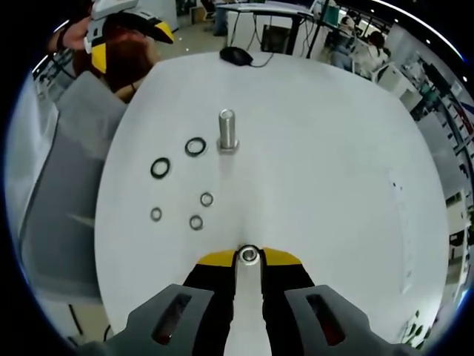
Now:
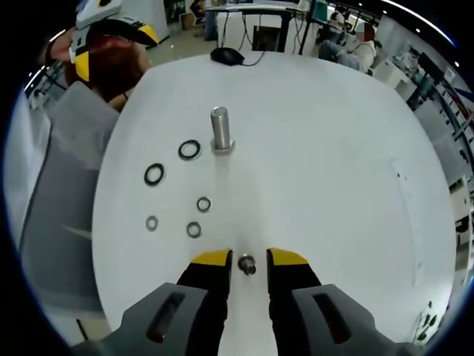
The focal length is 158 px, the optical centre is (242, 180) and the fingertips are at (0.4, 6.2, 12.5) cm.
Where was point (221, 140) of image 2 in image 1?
[226, 140]
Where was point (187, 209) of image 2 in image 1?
[190, 203]
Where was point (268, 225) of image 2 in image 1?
[266, 224]
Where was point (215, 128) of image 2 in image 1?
[222, 129]
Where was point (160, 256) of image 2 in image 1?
[162, 245]
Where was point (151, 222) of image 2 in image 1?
[155, 213]
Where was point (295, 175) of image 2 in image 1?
[294, 177]
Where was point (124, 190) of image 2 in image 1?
[130, 181]
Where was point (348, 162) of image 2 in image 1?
[346, 169]
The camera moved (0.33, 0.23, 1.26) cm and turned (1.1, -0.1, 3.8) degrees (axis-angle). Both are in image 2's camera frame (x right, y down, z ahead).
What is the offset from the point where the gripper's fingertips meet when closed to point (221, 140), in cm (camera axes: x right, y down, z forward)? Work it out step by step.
Same point in image 1: (226, 140)
Lens distortion: small
With the camera's turn undone = (226, 140) rotated by (-1.1, 0.1, -3.8) degrees = (224, 144)
Disparity in y = 144 − 140 = 4 px, too small to triangulate
Estimated depth ≈ 19.2 cm
Right of the camera ≈ -2.7 cm
Down from the camera ≈ -5.0 cm
From the fingertips = (right, down, depth) − fingertips = (-2.7, -5.0, 19.2) − (0.4, 6.2, 12.5) = (-3.1, -11.2, 6.7) cm
Between the fingers? no
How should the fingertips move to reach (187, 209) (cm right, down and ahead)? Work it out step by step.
Same point in image 1: (190, 203)
Lens distortion: small
With the camera's turn undone = (190, 203) rotated by (-1.1, 0.1, -3.8) degrees = (192, 209)
Disparity in x = 192 − 187 = 5 px, too small to triangulate
Estimated depth ≈ 18.2 cm
Right of the camera ≈ -6.8 cm
Down from the camera ≈ 3.5 cm
From the fingertips = (right, down, depth) − fingertips = (-6.8, 3.5, 18.2) − (0.4, 6.2, 12.5) = (-7.2, -2.7, 5.7) cm
Between the fingers? no
